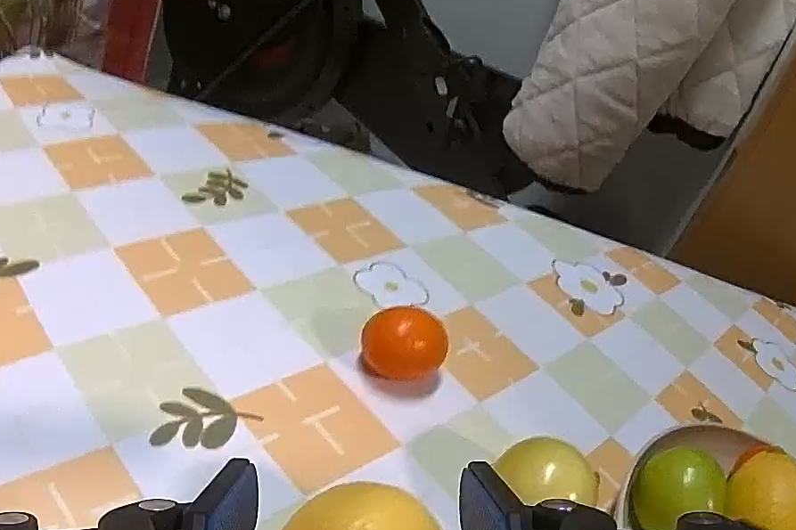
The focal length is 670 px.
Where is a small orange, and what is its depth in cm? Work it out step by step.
Pixel: (404, 342)
Opposite edges: (361, 343), (448, 343)
Apparent span = 448 - 361 = 87 px
Real span ≈ 4.1 cm
Depth = focal length × real span / apparent span = 670 × 4.1 / 87 = 31.6 cm
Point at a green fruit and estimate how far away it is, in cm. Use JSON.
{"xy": [679, 490], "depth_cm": 25.9}
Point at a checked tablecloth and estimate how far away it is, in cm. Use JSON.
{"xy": [34, 267], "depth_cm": 29.6}
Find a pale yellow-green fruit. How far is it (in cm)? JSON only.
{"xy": [547, 474], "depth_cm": 24.6}
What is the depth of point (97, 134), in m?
0.395
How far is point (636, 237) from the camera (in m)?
1.255
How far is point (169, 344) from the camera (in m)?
0.290
